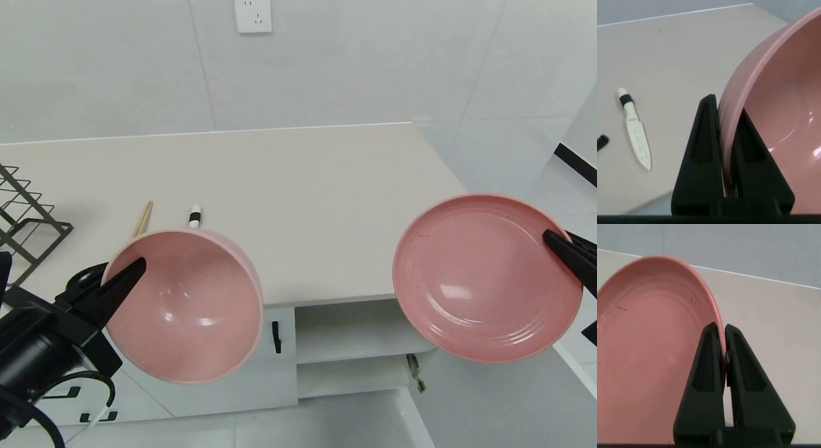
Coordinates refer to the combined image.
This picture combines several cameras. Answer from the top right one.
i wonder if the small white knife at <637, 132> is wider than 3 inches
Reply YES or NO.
NO

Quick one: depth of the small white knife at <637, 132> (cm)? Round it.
36 centimetres

